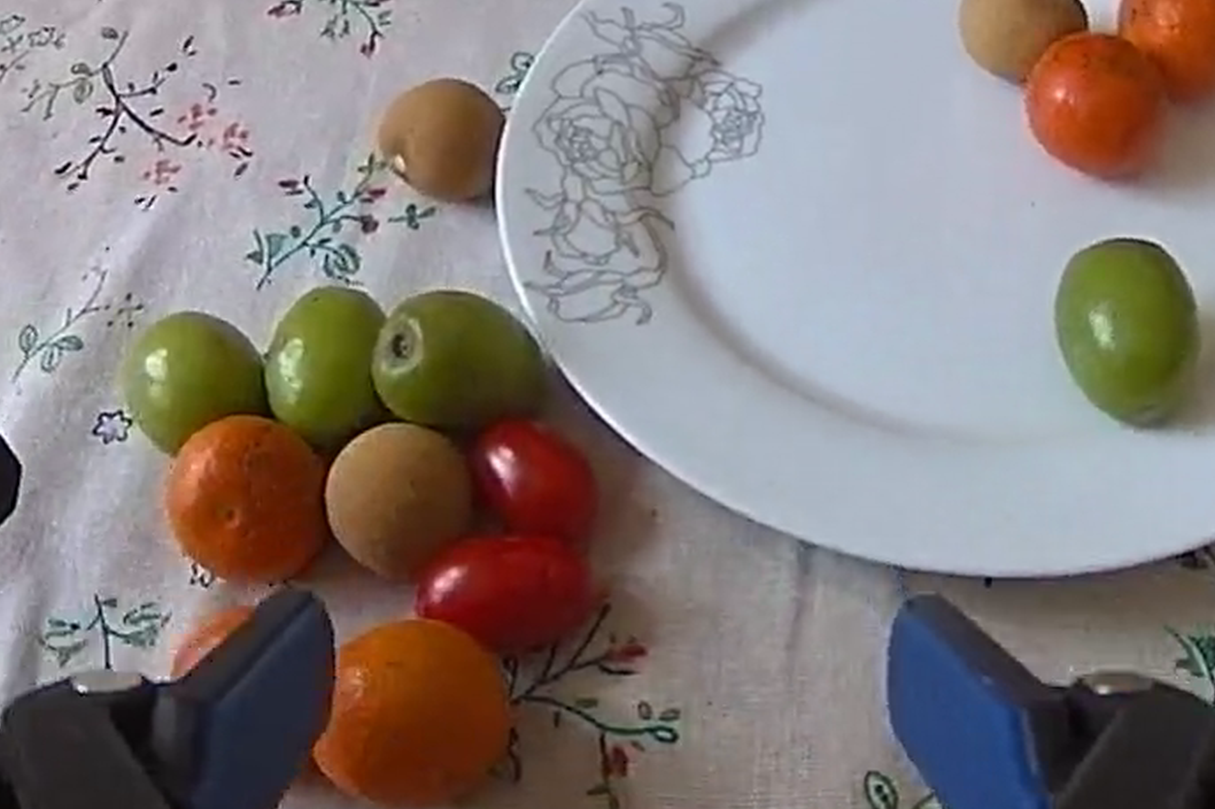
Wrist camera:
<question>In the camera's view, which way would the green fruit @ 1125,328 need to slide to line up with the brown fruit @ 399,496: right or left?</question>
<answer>left</answer>
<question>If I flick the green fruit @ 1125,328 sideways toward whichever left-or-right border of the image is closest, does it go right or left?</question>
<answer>right</answer>
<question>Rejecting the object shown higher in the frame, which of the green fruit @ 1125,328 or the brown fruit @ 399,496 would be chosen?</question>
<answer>the brown fruit</answer>
